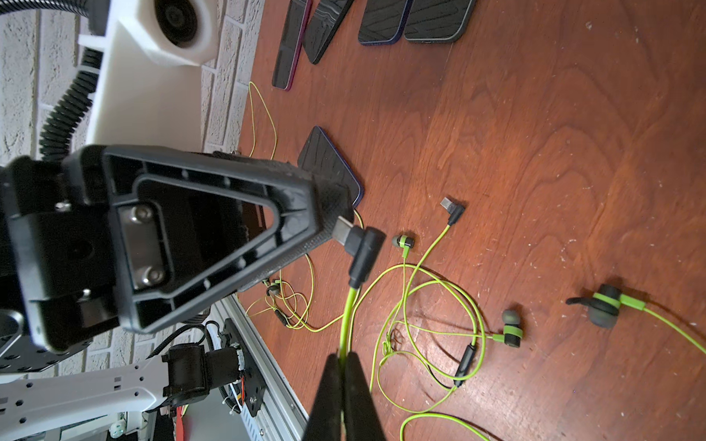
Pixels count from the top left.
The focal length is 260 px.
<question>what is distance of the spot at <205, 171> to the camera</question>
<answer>93 millimeters</answer>
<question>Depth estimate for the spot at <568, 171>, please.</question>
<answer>187 millimeters</answer>
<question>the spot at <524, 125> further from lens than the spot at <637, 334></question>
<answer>yes</answer>
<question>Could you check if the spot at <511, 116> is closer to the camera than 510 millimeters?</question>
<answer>yes</answer>
